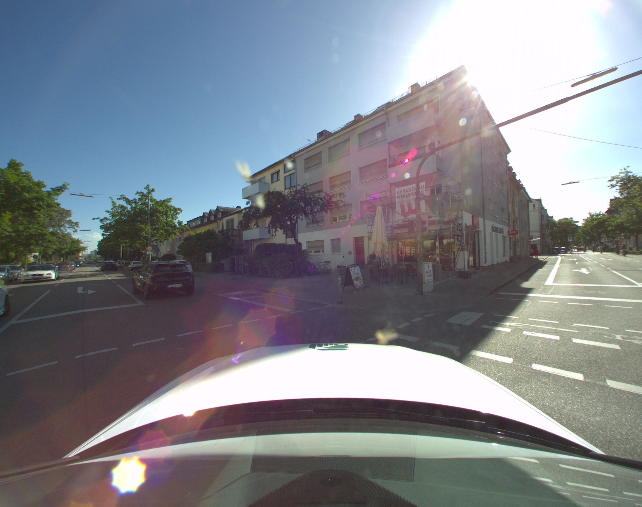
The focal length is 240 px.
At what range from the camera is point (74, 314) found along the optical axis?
23.8 ft

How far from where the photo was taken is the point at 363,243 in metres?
19.9

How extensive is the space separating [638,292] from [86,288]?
25.7 m

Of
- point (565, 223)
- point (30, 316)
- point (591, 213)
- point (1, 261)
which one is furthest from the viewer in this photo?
point (591, 213)

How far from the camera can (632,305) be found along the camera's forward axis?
6763 millimetres

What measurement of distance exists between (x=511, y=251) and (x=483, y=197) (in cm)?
1190

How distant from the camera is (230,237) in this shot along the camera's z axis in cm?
3561

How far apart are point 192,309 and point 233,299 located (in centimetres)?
199

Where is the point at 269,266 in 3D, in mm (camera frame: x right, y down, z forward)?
(-3737, 914, 15957)

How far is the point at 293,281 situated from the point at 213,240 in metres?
19.5

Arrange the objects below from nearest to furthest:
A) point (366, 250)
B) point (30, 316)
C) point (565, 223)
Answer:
point (30, 316) → point (366, 250) → point (565, 223)

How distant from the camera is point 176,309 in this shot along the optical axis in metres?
7.77

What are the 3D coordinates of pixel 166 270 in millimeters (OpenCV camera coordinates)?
(-6286, 740, 9518)

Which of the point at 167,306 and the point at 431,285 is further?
the point at 431,285

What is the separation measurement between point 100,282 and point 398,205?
22104 mm

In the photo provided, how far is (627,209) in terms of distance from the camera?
39096 millimetres

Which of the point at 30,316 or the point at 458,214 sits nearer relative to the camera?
the point at 30,316

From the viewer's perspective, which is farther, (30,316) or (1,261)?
(1,261)

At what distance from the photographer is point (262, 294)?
34.9 feet

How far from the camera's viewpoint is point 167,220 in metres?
31.7

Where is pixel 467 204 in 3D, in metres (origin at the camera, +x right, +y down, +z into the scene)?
(8.92, -2.92, 15.05)

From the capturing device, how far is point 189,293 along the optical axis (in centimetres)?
1022

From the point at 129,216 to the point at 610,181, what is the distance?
68.4 m
